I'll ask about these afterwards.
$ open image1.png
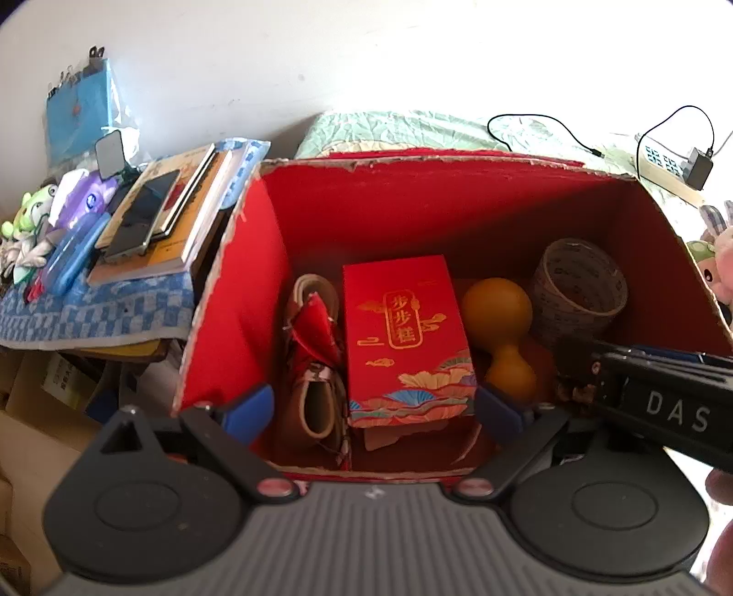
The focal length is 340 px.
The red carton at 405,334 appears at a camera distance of 0.23 m.
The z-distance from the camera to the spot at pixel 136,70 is 0.43 m.
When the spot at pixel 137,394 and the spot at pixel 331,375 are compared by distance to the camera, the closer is the spot at pixel 331,375.
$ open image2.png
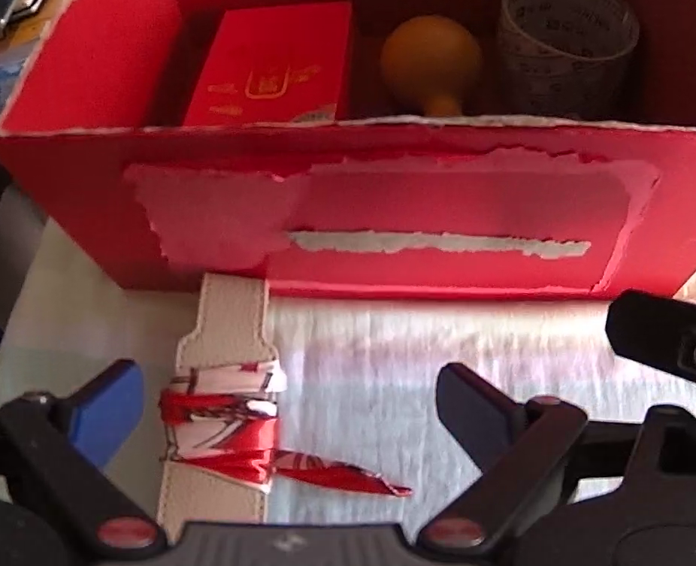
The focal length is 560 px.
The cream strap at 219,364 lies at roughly 0.23 m from the camera.
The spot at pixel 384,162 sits 0.17 m from the camera.
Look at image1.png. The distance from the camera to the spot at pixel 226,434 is 0.08 m.
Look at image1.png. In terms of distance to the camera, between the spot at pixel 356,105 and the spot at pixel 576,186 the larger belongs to the spot at pixel 356,105.
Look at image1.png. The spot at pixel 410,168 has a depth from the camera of 0.22 m.
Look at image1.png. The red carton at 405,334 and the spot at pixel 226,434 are 0.16 m apart.
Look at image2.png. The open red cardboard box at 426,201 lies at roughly 0.19 m from the camera.
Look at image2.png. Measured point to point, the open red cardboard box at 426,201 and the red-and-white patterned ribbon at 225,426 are 0.12 m apart.
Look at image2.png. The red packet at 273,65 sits 0.29 m from the camera.
